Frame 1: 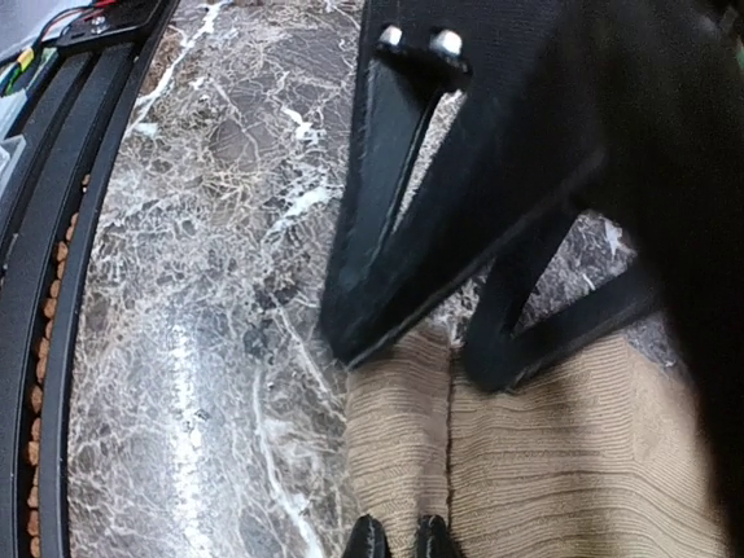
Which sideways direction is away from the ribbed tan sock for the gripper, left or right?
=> left
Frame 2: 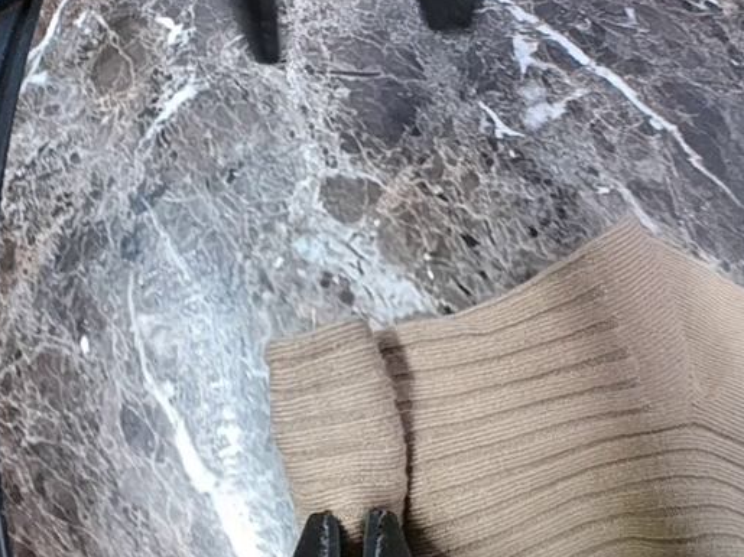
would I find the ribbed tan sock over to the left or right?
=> right
